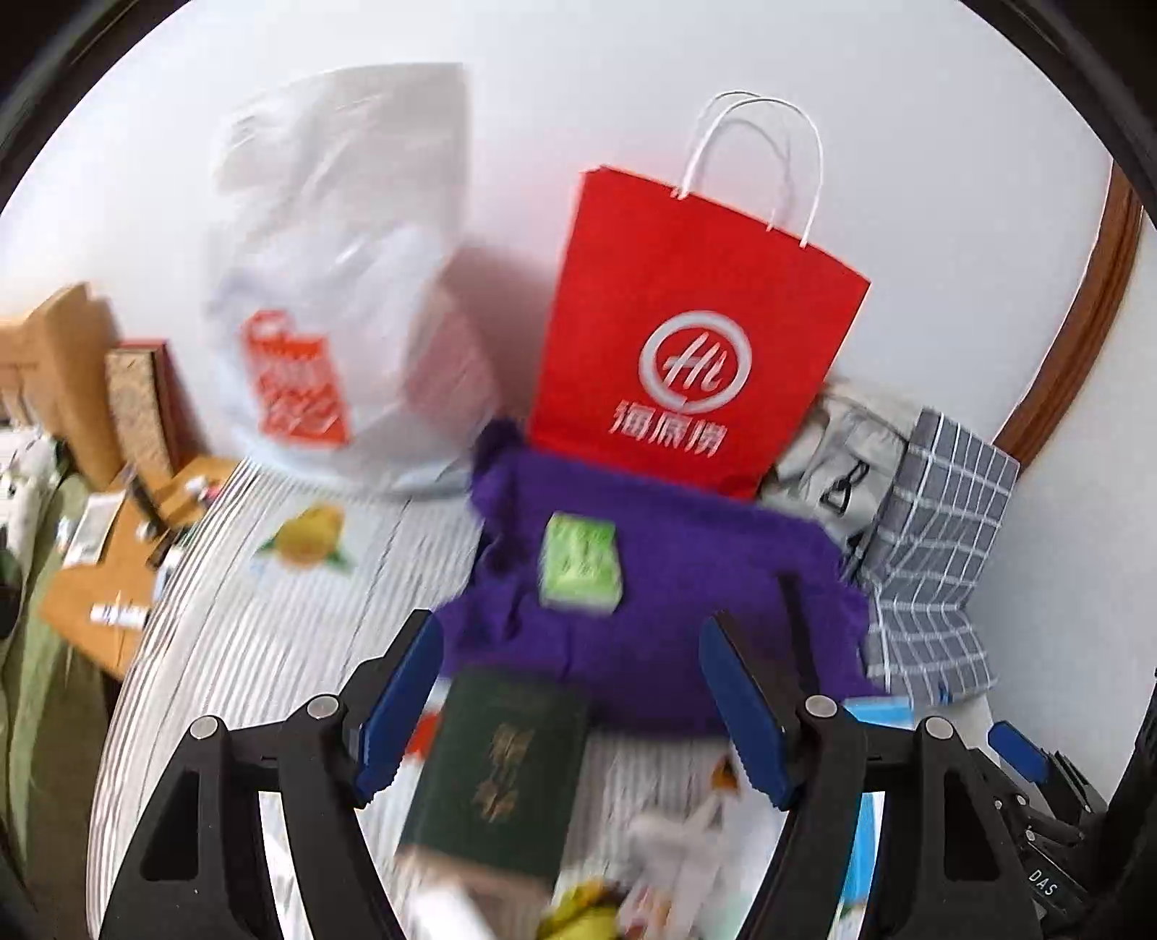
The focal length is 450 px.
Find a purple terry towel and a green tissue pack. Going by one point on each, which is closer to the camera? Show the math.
Purple terry towel: at (696, 553), depth ≈ 39.6 cm
Green tissue pack: at (580, 573), depth ≈ 31.9 cm
Depths: 31.9 < 39.6
Answer: green tissue pack
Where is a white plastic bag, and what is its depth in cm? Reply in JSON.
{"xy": [355, 370], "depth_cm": 23.5}
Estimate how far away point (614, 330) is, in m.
0.30
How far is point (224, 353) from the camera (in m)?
0.25
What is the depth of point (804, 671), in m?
0.33
